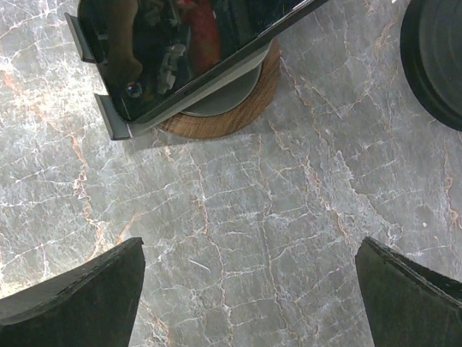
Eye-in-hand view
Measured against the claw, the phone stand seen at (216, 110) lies left.
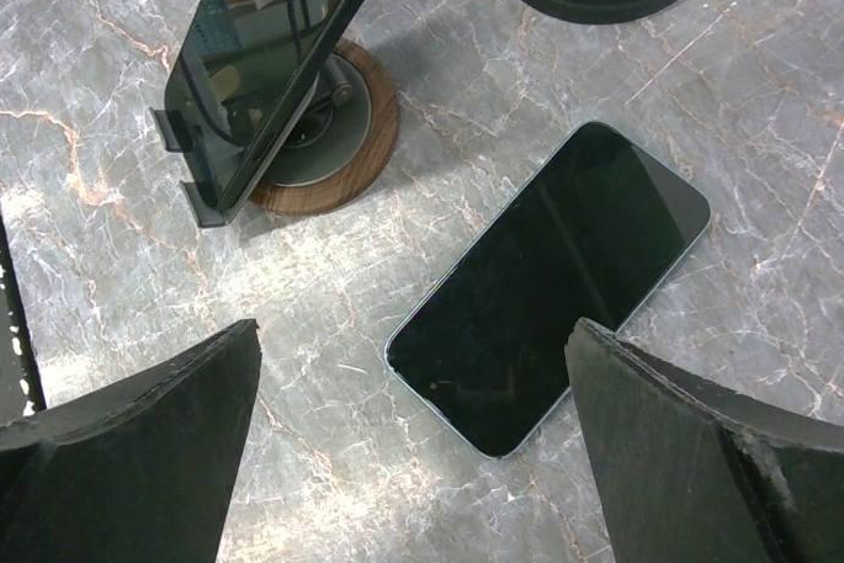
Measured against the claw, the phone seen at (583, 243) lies right.
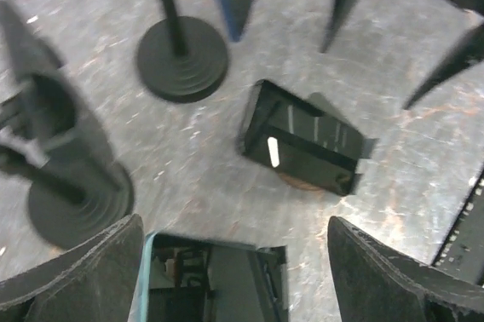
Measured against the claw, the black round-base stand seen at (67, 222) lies left.
